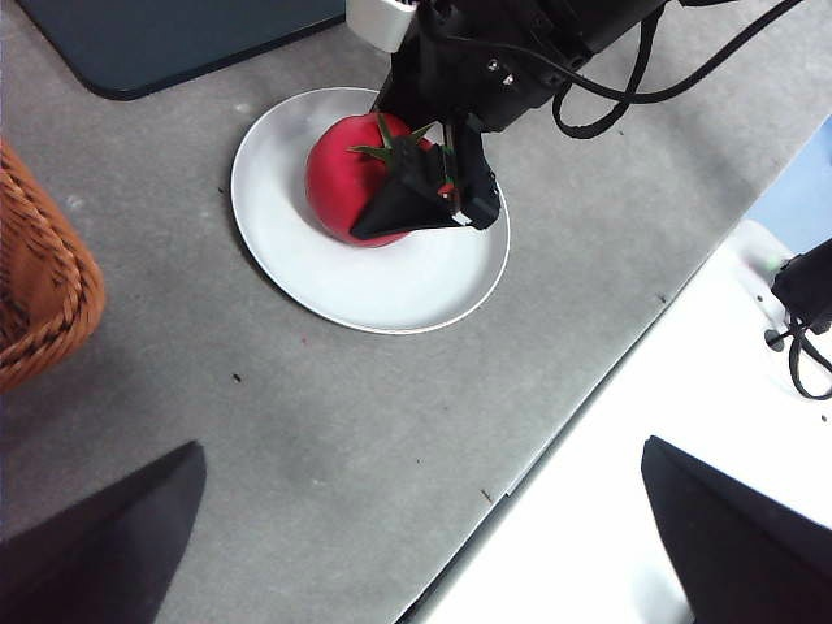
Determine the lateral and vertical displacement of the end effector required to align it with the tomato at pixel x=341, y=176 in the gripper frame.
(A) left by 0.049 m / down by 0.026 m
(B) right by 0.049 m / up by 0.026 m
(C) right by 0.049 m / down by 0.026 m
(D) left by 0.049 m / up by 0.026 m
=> (D) left by 0.049 m / up by 0.026 m
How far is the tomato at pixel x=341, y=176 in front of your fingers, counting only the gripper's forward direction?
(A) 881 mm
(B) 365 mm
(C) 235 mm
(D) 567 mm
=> (C) 235 mm
